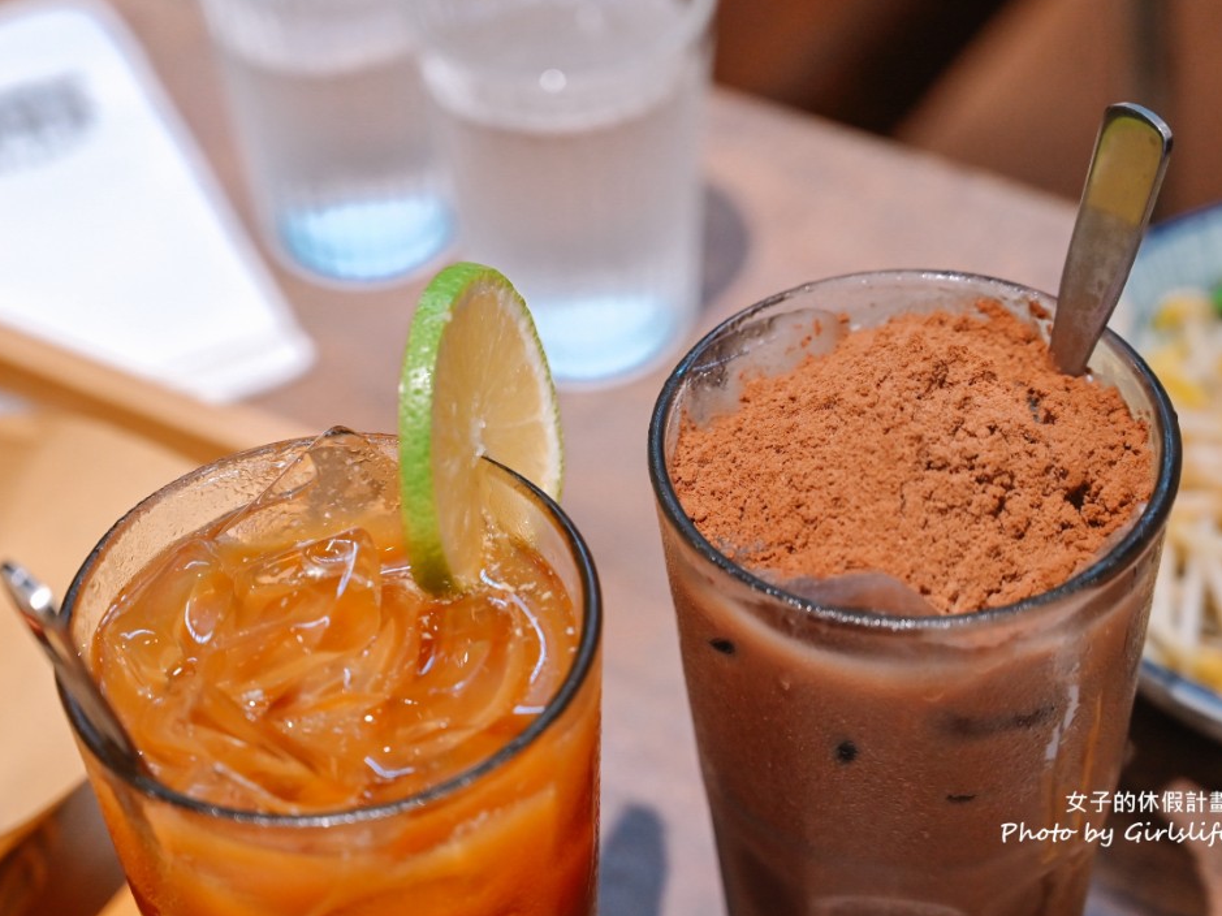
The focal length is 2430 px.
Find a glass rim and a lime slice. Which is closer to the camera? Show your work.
Glass rim: pixel (363, 811), depth ≈ 33.7 cm
Lime slice: pixel (467, 418), depth ≈ 37.6 cm
Comparison: 33.7 < 37.6
Closer: glass rim
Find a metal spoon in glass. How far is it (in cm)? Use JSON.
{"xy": [1109, 229], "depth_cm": 38.7}
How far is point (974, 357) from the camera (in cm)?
39.2
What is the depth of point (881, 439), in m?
0.383
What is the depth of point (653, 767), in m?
0.517
